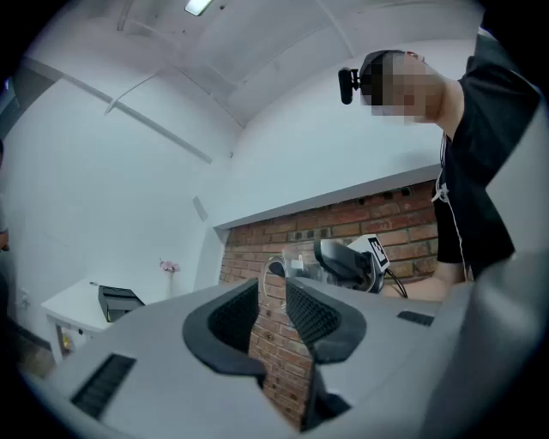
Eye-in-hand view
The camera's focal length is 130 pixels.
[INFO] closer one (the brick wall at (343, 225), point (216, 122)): brick wall at (343, 225)
